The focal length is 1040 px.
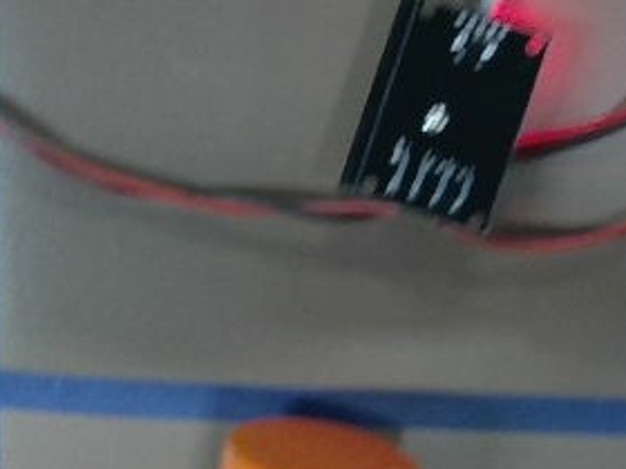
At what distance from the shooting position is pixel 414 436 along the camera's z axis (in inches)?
10.34

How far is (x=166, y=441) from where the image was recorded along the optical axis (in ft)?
0.88

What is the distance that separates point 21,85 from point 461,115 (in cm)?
10.7

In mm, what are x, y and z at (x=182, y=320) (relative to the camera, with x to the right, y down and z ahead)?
(-33, 22, 262)

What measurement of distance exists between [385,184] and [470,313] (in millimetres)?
43

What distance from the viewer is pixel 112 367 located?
0.27 metres

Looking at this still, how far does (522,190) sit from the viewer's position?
0.25 m

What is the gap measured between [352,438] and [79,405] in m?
0.07

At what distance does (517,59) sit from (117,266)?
110mm

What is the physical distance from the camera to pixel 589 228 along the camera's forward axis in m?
0.25

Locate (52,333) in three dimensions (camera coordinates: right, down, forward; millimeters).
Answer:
(-65, 25, 265)

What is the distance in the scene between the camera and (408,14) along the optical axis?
238mm

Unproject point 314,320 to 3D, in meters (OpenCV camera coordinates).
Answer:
(0.000, 0.022, 0.260)

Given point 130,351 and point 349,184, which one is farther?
point 130,351

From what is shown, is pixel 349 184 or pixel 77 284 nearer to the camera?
pixel 349 184

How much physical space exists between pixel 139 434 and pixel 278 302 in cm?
4.9

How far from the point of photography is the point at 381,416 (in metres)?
0.26

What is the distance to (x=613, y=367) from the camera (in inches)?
10.10

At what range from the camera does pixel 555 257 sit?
0.25 meters

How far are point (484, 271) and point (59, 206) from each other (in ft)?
0.35
